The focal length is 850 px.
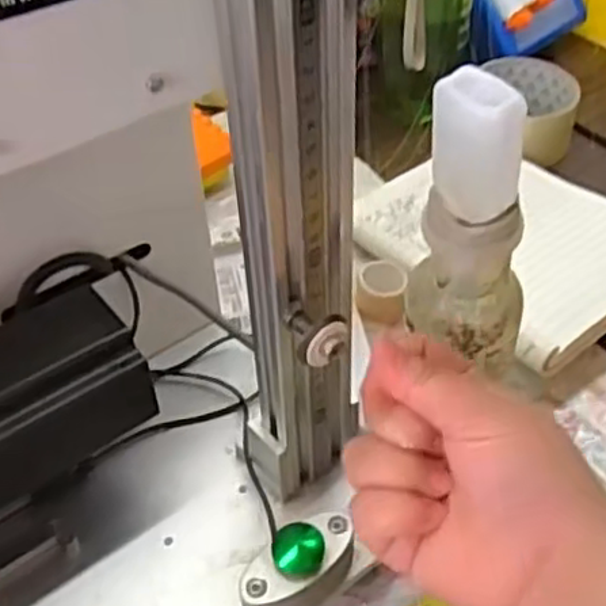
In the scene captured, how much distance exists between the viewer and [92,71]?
325 millimetres

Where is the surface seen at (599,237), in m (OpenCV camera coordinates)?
(0.188, -0.041, 0.522)

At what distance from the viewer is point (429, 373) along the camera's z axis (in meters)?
0.30

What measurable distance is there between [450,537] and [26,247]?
23.6 centimetres

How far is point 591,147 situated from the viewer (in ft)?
2.11

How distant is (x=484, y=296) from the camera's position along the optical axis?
349 mm

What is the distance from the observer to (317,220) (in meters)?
0.31

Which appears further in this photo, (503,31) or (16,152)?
(503,31)

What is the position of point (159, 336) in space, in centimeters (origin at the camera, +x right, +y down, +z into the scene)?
(-8.6, 2.0, 52.1)

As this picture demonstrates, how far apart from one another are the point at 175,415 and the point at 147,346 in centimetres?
7.2

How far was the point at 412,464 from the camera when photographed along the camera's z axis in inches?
12.28

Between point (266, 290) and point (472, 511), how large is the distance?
4.35 inches

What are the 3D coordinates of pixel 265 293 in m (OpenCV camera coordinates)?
(-0.014, -0.004, 0.322)

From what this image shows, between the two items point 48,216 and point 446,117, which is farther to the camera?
point 48,216

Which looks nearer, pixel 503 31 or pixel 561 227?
pixel 561 227

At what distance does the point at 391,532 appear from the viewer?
31.2 cm

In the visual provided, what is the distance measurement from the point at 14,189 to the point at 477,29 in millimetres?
431

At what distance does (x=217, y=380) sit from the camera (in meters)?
0.48

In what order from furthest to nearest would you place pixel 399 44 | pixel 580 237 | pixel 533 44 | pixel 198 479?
1. pixel 533 44
2. pixel 399 44
3. pixel 580 237
4. pixel 198 479

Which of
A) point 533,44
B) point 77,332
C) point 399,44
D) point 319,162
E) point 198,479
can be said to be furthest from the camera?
point 533,44

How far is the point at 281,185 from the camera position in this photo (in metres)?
0.29

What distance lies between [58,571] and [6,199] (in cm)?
17.2

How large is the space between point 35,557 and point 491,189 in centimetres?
26.9
